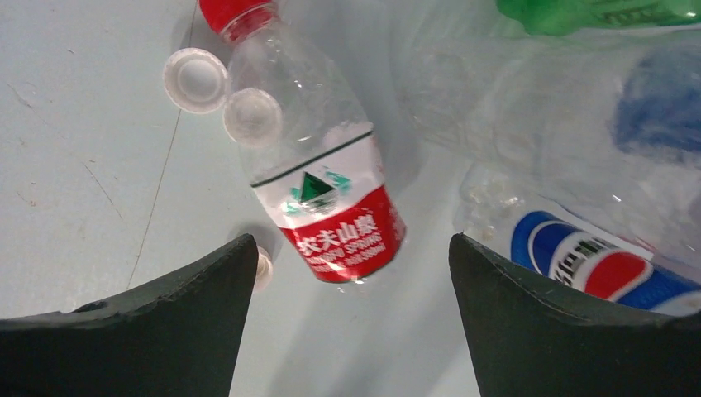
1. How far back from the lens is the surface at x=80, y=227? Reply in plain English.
The range from the camera to the surface at x=80, y=227 is 193 mm.
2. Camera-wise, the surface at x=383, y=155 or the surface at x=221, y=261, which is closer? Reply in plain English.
Depth-wise, of the surface at x=383, y=155 and the surface at x=221, y=261, the nearer is the surface at x=221, y=261.
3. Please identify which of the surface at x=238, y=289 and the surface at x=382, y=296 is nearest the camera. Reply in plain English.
Weighing the surface at x=238, y=289 against the surface at x=382, y=296 for camera distance, the nearer is the surface at x=238, y=289.
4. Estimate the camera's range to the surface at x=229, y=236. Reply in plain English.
The estimated depth of the surface at x=229, y=236 from the camera is 219 mm.
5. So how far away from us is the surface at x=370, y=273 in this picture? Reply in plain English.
Seen from the camera, the surface at x=370, y=273 lies at a depth of 177 mm.
